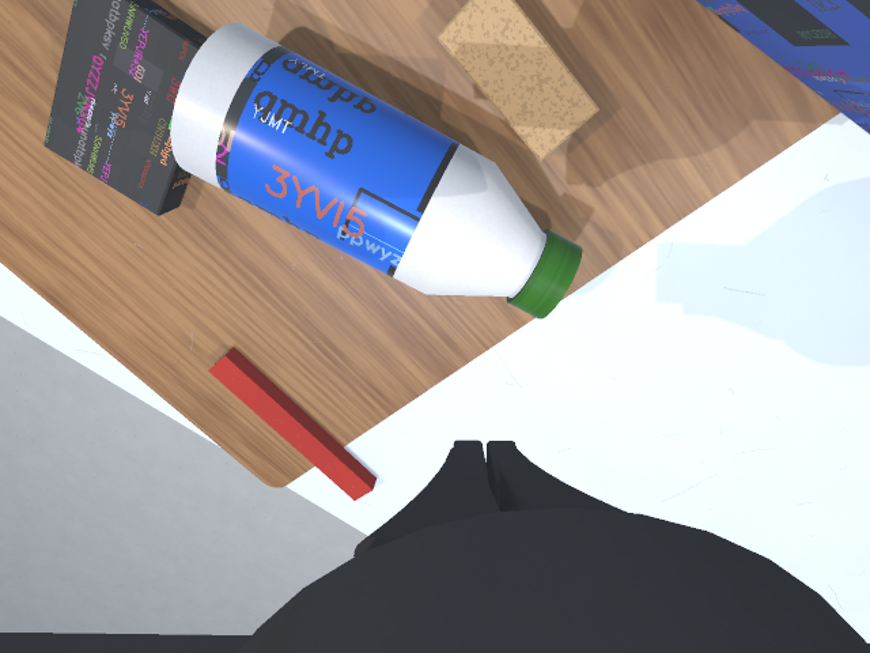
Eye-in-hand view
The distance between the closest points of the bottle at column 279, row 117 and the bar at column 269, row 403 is 9.0 cm.
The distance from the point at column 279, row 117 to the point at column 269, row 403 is 14.9 cm.
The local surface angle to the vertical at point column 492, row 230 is 51°.
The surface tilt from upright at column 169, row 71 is 90°.
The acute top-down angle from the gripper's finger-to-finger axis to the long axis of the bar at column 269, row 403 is 48°.
